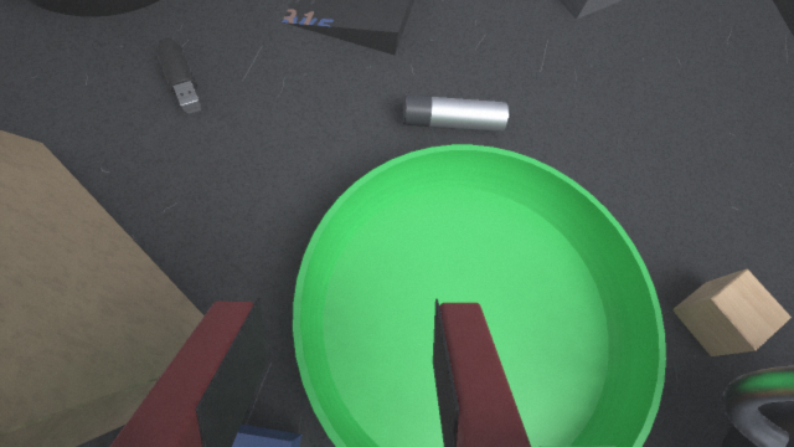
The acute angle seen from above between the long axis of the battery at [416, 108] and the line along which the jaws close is 1 degree.
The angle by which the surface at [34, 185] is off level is 68 degrees.
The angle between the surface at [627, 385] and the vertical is 21 degrees.
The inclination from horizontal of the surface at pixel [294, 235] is 0 degrees.
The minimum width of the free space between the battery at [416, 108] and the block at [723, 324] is 11 centimetres.
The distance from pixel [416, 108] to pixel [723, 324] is 16 centimetres.
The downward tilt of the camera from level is 67 degrees.
